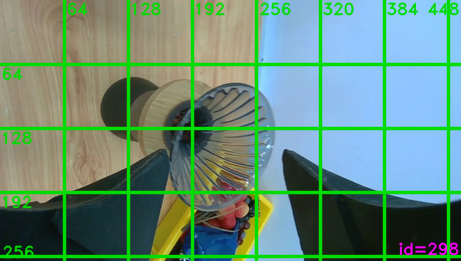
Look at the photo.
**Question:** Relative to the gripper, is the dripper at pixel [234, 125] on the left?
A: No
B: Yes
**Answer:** A

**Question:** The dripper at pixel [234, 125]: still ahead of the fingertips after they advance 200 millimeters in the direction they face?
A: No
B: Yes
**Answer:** A

